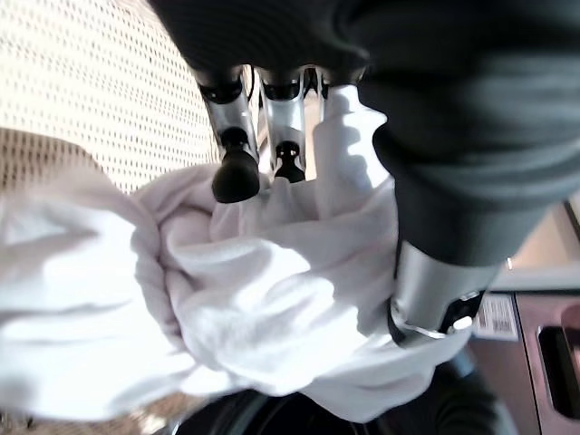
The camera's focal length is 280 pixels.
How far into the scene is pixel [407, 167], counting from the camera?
80 millimetres.
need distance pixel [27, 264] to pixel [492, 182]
173 millimetres.
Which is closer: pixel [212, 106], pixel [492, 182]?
Pixel [492, 182].
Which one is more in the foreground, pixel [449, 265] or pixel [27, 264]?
Pixel [449, 265].
